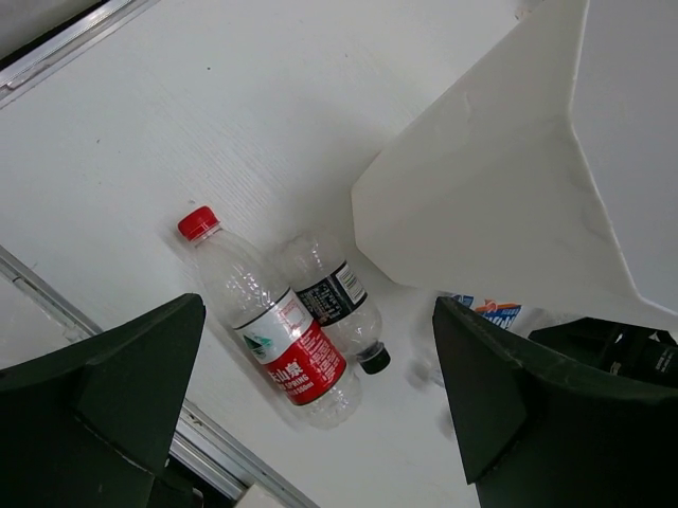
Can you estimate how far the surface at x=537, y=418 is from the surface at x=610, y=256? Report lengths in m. approx 0.149 m
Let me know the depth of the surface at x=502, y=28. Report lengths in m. That's 0.554 m.
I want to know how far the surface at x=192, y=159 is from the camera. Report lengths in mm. Its depth is about 391 mm.
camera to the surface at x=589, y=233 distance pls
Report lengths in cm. Close to 19.0 cm.
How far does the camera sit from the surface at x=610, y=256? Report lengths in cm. Maybe 18.9 cm.
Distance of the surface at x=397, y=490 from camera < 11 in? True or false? False
